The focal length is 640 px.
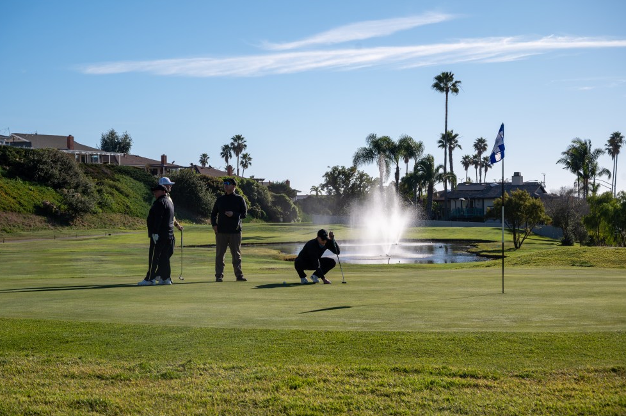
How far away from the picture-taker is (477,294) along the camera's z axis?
39.3ft

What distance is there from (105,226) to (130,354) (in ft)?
240

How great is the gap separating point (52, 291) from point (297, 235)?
2184 inches

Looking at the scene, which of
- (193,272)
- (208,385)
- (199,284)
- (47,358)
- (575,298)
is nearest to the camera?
(208,385)

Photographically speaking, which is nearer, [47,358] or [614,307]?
[47,358]

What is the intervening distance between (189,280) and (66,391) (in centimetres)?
1036

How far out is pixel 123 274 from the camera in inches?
830

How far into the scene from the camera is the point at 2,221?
210ft

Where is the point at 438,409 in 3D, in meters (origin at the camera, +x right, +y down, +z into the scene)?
(1.05, 1.69, 5.34)

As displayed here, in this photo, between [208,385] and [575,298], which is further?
[575,298]

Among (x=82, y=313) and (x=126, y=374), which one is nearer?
(x=126, y=374)

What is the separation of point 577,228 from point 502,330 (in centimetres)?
5441

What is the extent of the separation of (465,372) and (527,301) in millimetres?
4956

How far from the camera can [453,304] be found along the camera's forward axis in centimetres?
1046

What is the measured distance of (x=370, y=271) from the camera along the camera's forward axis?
72.9 ft

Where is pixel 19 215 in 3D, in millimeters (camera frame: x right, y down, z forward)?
(-30972, 781, 66937)

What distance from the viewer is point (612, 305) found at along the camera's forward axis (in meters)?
10.1

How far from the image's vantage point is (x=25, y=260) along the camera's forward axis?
93.4ft

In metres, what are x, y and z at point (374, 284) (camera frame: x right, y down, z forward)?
(1.35, 1.69, 14.04)

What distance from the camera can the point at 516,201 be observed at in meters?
49.6

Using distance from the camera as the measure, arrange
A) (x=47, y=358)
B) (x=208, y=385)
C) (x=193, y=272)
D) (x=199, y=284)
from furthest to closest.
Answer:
(x=193, y=272)
(x=199, y=284)
(x=47, y=358)
(x=208, y=385)

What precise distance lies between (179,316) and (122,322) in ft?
2.81

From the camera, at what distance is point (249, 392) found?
19.0 ft
